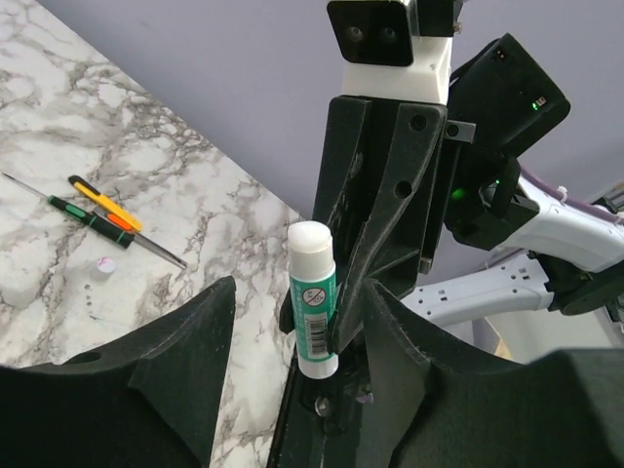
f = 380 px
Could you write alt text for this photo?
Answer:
A robot gripper holds a green and white tube above a marbled surface with small hand tools on it.
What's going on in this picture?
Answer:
A black and white robot arm is gripping a small capped tube beside a marble-patterned table, seen from between the dark fingers of another gripper.
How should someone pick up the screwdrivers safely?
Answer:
By the handle, not the tip
